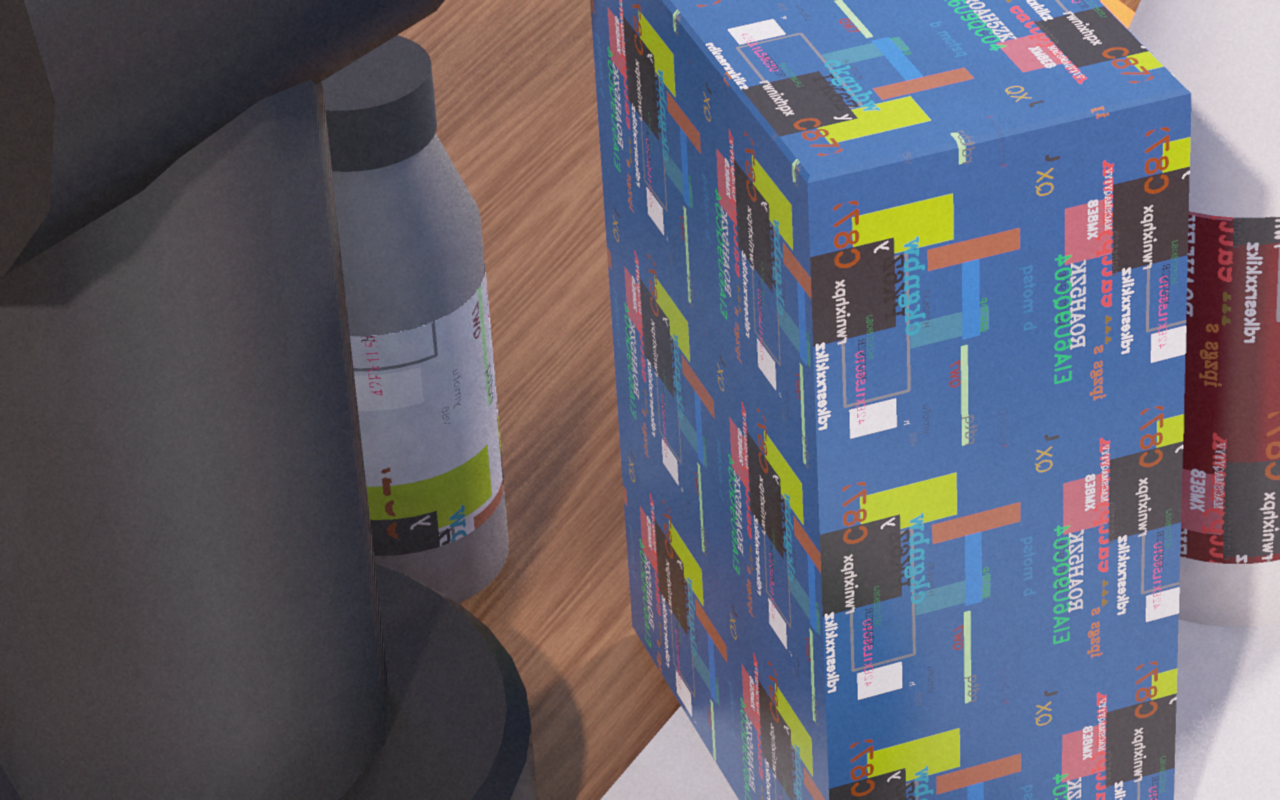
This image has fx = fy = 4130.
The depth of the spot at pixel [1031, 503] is 0.679 m.
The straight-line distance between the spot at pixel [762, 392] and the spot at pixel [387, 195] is 0.113 m.
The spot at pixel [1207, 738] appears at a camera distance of 0.763 m.
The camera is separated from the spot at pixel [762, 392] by 0.679 m.
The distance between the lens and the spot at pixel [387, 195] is 0.763 m.
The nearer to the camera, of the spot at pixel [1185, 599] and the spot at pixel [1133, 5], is the spot at pixel [1185, 599].
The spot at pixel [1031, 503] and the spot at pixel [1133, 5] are 0.342 m apart.
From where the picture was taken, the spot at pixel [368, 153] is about 0.757 m away.
